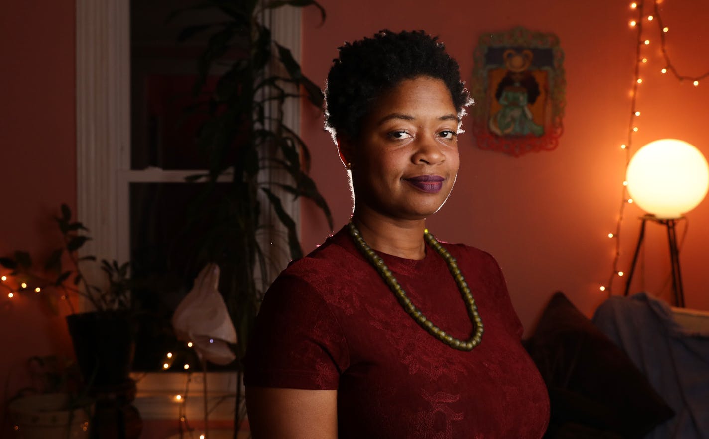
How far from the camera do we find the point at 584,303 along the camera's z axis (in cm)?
314

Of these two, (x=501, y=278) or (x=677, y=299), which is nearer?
(x=501, y=278)

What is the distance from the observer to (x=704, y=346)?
2.60 meters

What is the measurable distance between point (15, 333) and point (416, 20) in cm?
225

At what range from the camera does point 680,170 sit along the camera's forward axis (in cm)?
273

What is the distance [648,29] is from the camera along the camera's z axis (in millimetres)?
3062

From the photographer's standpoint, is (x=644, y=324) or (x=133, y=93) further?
(x=133, y=93)

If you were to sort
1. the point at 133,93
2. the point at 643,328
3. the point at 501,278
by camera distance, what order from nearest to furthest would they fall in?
the point at 501,278 < the point at 643,328 < the point at 133,93

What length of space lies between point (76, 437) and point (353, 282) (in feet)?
7.26

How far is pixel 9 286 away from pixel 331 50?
1760 millimetres

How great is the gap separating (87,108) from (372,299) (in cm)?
245

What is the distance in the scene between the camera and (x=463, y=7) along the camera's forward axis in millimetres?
3072

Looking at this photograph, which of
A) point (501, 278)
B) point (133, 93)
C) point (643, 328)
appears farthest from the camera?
point (133, 93)

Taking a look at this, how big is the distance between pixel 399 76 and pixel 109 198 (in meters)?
2.36

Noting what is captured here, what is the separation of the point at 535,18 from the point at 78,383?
8.40 feet

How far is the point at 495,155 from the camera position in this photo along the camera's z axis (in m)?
3.11

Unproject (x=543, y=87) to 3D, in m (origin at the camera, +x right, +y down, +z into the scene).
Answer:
(0.83, -0.58, 3.08)

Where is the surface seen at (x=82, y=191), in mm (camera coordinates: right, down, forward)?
(-1196, -123, 3084)

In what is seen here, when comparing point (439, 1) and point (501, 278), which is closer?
point (501, 278)

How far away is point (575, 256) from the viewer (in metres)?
3.13

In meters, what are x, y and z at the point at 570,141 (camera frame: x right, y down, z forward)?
(0.96, -0.34, 3.11)

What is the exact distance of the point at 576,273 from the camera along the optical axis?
3.13m

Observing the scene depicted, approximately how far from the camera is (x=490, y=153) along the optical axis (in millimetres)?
3104
